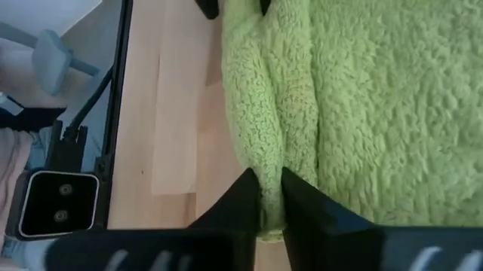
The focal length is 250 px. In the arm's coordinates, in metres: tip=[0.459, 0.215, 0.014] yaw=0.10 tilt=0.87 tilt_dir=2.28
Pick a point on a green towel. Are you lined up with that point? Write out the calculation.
Green towel: pixel (270, 162)
Spot straight below the gripper: (281, 181)
Error right in the image ≈ 0.007 m, after correcting for the viewing angle (in raw pixels, the point is left of the landing spot)
Error up in the image ≈ 0.003 m
Image right, in the arm's axes = (cos(yaw), sin(yaw)) = (cos(0.10), sin(0.10)) = (0.995, 0.100)
Image up, in the arm's axes = (-sin(yaw), cos(yaw)) = (-0.100, 0.995)
Move = error right × image right + error up × image up = 0.007 × (0.995, 0.100) + 0.003 × (-0.100, 0.995) = (0.007, 0.004) m
New position = tip + move = (0.459, 0.215) + (0.007, 0.004) = (0.466, 0.219) m
Distance to move = √(0.007² + 0.004²) = 0.008 m
Lined up (within 0.02 m)? 0.008 < 0.02, so yes
